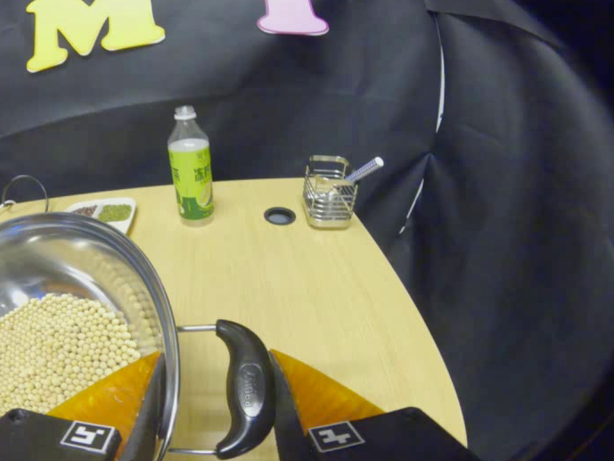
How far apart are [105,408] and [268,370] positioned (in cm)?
7.2

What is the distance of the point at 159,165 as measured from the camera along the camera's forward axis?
63.9 centimetres

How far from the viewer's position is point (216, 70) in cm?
55.5

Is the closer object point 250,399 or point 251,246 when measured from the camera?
point 250,399

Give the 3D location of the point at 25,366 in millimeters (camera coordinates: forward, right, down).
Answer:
(110, -197, 118)

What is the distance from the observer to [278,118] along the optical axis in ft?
2.220

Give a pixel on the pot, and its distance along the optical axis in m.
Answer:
[22, 265], 0.154 m

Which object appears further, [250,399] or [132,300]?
[132,300]

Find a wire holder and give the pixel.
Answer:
(327, 193)

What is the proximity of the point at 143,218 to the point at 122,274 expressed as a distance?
33.8 cm

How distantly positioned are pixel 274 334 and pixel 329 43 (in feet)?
2.406

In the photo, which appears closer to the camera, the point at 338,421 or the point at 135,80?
the point at 338,421

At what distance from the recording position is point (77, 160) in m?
0.533

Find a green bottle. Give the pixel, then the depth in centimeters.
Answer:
[191,176], 39.5 centimeters

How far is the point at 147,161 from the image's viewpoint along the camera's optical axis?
620 millimetres

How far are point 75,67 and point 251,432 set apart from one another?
804mm

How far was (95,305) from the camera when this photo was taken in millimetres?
172

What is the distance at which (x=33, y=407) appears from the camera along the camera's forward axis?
0.087 m

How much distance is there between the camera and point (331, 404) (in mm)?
89

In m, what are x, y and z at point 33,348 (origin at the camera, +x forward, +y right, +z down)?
(0.124, -0.199, 0.105)
